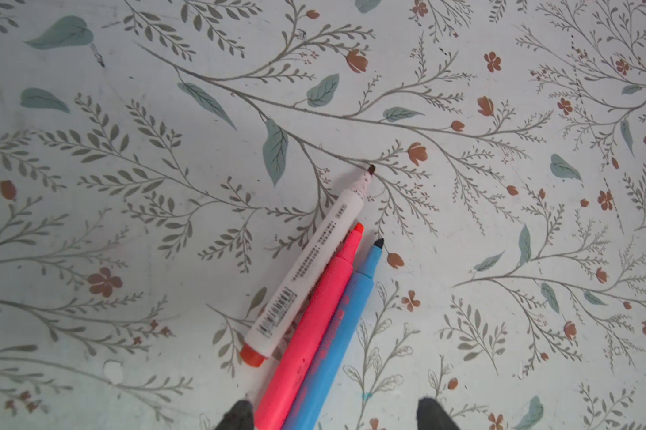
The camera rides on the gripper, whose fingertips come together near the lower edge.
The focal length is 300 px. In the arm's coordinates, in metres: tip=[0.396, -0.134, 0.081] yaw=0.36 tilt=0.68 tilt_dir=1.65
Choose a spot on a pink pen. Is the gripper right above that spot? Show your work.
Pink pen: at (297, 358)
Going straight down, the gripper lands at: (309, 371)
Gap right in the image ≈ -0.006 m
Gap up in the image ≈ 0.007 m
Image right, in the arm's axes = (cos(yaw), sin(yaw)) = (cos(0.36), sin(0.36)) = (0.936, 0.352)
Image up, in the arm's axes = (-sin(yaw), cos(yaw)) = (-0.352, 0.936)
Move = gap right · image right + gap up · image up = -0.006 · (0.936, 0.352) + 0.007 · (-0.352, 0.936) = (-0.008, 0.004) m
Goal = tip + move = (0.396, -0.134) + (-0.008, 0.004) = (0.388, -0.130) m
Length of the move = √((-0.008)² + 0.004²) = 0.009 m
Lined up (within 0.02 m)? 0.009 < 0.02, so yes
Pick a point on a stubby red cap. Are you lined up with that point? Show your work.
Stubby red cap: at (250, 356)
Going straight down, the gripper lands at: (309, 371)
Gap right in the image ≈ -0.030 m
Gap up in the image ≈ 0.009 m
Image right, in the arm's axes = (cos(yaw), sin(yaw)) = (cos(0.36), sin(0.36)) = (0.936, 0.352)
Image up, in the arm's axes = (-sin(yaw), cos(yaw)) = (-0.352, 0.936)
Move = gap right · image right + gap up · image up = -0.030 · (0.936, 0.352) + 0.009 · (-0.352, 0.936) = (-0.031, -0.002) m
Goal = tip + move = (0.396, -0.134) + (-0.031, -0.002) = (0.365, -0.136) m
Length of the move = √((-0.031)² + (-0.002)²) = 0.031 m
Lined up (within 0.02 m)? 0.031 ≥ 0.02, so no
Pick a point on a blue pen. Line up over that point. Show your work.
Blue pen: at (306, 409)
Going straight down, the gripper lands at: (309, 371)
Gap right in the image ≈ -0.001 m
Gap up in the image ≈ -0.018 m
Image right, in the arm's axes = (cos(yaw), sin(yaw)) = (cos(0.36), sin(0.36)) = (0.936, 0.352)
Image up, in the arm's axes = (-sin(yaw), cos(yaw)) = (-0.352, 0.936)
Move = gap right · image right + gap up · image up = -0.001 · (0.936, 0.352) + (-0.018) · (-0.352, 0.936) = (0.005, -0.017) m
Goal = tip + move = (0.396, -0.134) + (0.005, -0.017) = (0.401, -0.151) m
Length of the move = √(0.005² + (-0.017)²) = 0.018 m
Lined up before the move (within 0.02 m)? 0.018 < 0.02, so yes
